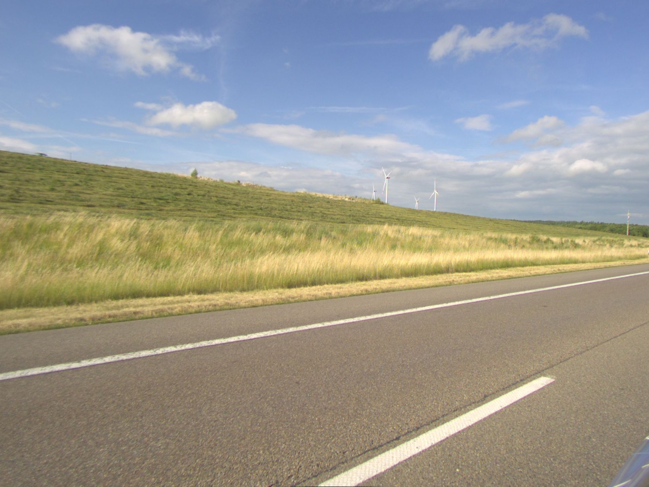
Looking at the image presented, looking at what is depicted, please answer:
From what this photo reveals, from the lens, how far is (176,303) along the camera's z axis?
996 cm

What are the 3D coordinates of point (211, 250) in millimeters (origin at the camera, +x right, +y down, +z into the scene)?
(-5977, 335, 21433)

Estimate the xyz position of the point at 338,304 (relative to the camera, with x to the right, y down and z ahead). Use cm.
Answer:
(34, 142, 986)

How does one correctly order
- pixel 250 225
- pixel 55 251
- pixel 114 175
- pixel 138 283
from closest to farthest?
pixel 138 283 → pixel 55 251 → pixel 250 225 → pixel 114 175

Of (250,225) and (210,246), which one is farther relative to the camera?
(250,225)

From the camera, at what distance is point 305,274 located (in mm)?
14871

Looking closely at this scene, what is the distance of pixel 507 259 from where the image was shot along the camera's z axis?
951 inches

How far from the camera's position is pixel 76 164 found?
5960 cm

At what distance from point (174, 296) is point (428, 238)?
32.9 meters

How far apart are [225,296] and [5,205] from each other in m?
24.8

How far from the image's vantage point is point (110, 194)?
3780cm

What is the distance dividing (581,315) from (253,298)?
24.6ft

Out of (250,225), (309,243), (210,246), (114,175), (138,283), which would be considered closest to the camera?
(138,283)

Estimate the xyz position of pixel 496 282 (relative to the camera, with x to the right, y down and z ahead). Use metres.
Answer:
(6.63, 1.44, 15.31)

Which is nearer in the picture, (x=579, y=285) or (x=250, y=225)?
(x=579, y=285)

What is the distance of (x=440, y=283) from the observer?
1454 cm

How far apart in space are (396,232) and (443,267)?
20001mm

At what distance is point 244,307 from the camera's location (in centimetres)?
955

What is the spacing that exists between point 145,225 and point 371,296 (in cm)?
1769

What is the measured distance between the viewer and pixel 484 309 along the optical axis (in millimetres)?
8902

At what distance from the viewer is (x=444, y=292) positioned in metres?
12.1

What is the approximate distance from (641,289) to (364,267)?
9.54m

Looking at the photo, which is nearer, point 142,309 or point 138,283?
point 142,309
